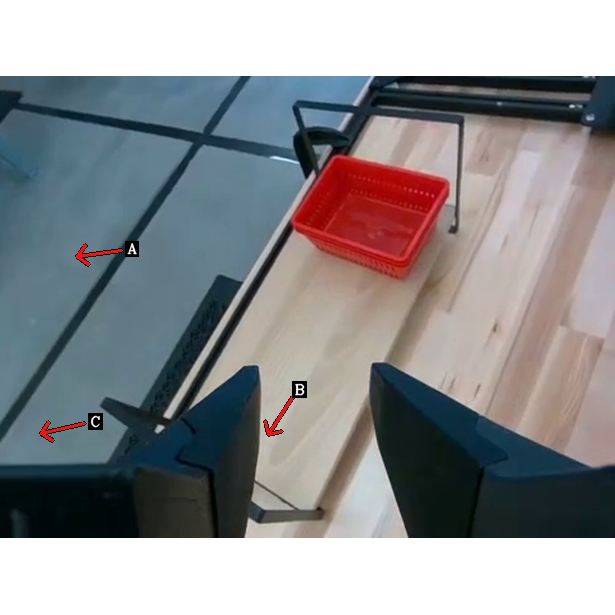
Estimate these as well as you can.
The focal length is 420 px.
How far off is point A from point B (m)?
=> 2.04 m
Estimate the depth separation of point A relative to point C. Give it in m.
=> 0.42 m
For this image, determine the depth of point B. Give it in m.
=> 0.48 m
